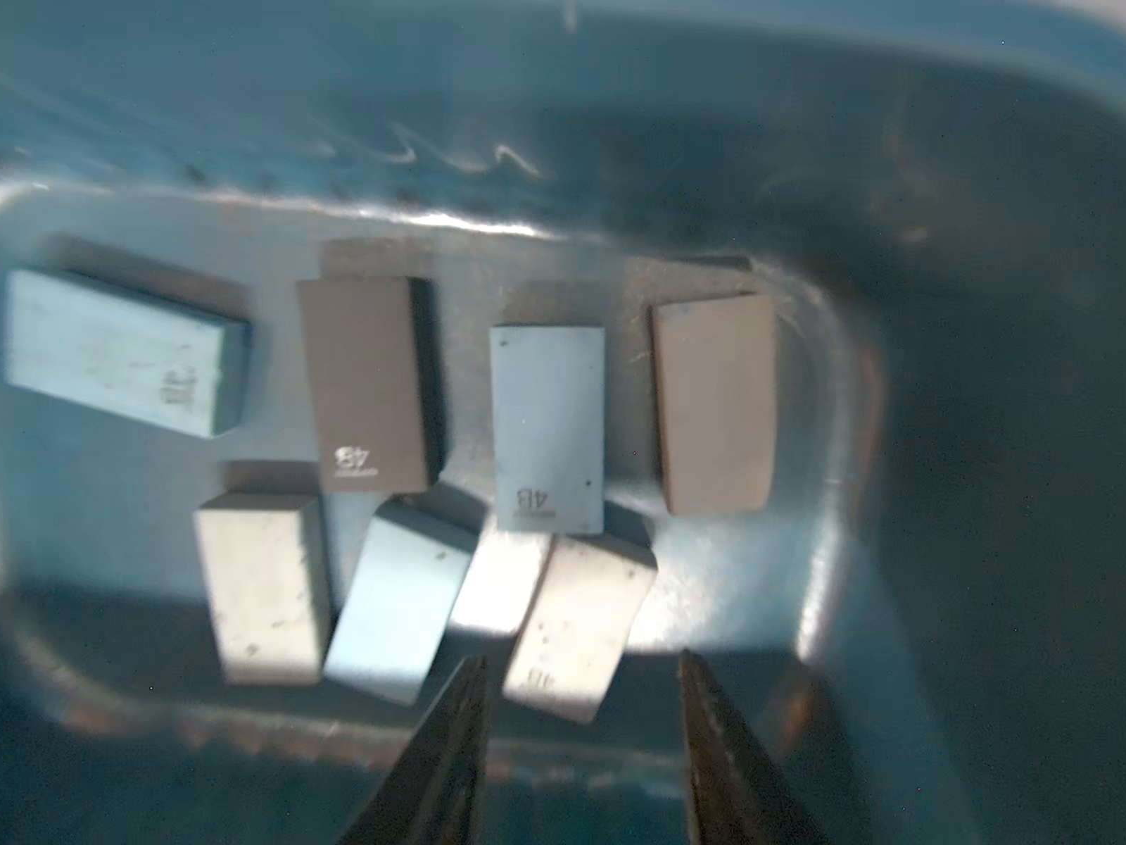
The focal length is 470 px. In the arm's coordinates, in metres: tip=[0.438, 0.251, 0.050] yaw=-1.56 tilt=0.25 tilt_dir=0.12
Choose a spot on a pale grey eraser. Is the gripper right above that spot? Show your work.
Pale grey eraser: at (576, 629)
Going straight down, the gripper lands at: (590, 621)
Gap right in the picture ~ -0.004 m
Gap up in the picture ~ -0.002 m
Picture right, in the arm's axes = (cos(yaw), sin(yaw)) = (cos(-1.56), sin(-1.56)) = (0.011, -1.000)
Picture up, in the arm's axes = (-sin(yaw), cos(yaw)) = (1.000, 0.011)
Move = gap right * picture right + gap up * picture up = -0.004 * (0.011, -1.000) + (-0.002) * (1.000, 0.011) = (-0.002, 0.004) m
Goal = tip + move = (0.438, 0.251) + (-0.002, 0.004) = (0.436, 0.255) m
Distance to move = sqrt((-0.002)**2 + 0.004**2) = 0.004 m
Lined up (within 0.02 m)? 0.004 < 0.02, so yes
